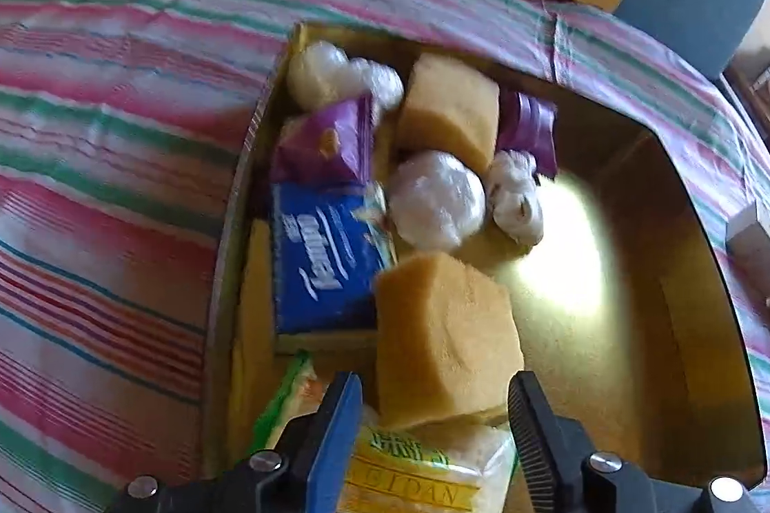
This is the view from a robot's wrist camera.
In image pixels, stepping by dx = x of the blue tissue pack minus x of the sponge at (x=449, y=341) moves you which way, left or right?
left
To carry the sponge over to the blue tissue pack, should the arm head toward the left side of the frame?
yes
